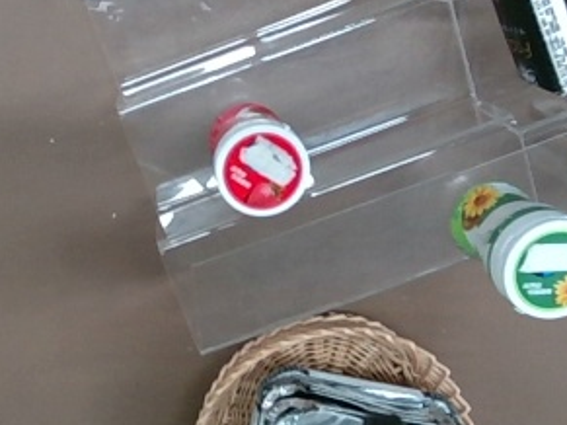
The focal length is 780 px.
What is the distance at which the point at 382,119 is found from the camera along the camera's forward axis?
0.602 meters

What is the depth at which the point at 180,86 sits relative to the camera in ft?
1.856

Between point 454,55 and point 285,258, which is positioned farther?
point 454,55

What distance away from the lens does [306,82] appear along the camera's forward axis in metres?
0.582

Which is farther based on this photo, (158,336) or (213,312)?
(158,336)

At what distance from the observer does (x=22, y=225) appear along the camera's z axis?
1.941 ft

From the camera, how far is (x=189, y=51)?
561 mm

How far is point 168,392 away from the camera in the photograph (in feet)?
2.136

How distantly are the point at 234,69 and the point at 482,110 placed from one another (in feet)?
0.617

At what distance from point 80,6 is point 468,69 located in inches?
11.57

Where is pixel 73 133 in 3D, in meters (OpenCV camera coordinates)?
(-0.160, -0.060, 0.574)

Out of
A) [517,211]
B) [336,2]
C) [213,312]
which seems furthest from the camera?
[336,2]

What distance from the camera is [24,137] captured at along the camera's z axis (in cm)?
56.9

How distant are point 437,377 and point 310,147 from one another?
0.670 ft

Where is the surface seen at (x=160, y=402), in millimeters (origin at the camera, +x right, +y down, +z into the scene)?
(-103, 159, 653)

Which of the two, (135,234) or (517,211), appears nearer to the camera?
(517,211)

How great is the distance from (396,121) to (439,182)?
0.104 m

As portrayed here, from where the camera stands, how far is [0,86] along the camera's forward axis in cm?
55.6

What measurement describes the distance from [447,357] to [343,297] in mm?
191

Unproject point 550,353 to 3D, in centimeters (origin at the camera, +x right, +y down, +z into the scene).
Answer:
(21.8, 11.6, 68.1)

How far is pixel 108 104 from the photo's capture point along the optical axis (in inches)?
22.47

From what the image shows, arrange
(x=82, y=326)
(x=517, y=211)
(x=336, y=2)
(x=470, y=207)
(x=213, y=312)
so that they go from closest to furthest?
(x=517, y=211) < (x=470, y=207) < (x=213, y=312) < (x=336, y=2) < (x=82, y=326)

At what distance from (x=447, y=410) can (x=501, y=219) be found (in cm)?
23.9
